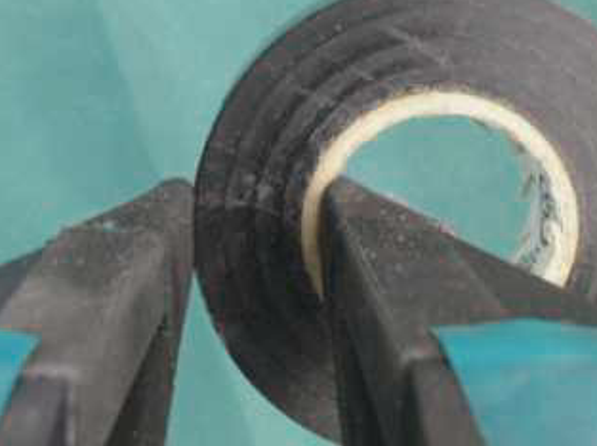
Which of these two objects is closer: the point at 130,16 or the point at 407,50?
the point at 407,50

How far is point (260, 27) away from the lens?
10.73 inches

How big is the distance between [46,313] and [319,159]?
0.176ft

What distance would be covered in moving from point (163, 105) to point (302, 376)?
0.131m

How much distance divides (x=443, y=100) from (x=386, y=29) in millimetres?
11

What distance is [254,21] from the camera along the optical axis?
27.2cm

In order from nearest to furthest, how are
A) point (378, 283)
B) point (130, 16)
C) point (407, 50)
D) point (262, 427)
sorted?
point (378, 283)
point (407, 50)
point (130, 16)
point (262, 427)

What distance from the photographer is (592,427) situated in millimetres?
86

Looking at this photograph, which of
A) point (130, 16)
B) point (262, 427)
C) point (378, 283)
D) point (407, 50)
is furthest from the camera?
point (262, 427)

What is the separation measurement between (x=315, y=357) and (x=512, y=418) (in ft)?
0.230

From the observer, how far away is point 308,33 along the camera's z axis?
148 mm

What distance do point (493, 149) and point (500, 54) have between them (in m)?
0.133

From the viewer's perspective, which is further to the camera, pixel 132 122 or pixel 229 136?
pixel 132 122

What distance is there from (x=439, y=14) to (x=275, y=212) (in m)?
0.032

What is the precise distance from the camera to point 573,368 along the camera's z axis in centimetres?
9.2

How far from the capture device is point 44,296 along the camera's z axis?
4.31 inches

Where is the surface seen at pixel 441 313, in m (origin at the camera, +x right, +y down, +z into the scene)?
(0.013, 0.008, 0.108)

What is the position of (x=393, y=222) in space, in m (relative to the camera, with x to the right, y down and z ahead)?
(0.011, 0.000, 0.137)

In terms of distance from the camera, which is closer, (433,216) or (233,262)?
(233,262)

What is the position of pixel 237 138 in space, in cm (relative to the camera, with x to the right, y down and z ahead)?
(-0.8, -1.1, 15.0)

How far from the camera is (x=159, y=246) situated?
12.7cm

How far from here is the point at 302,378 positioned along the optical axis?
159mm

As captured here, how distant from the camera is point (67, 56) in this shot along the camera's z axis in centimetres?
27.4
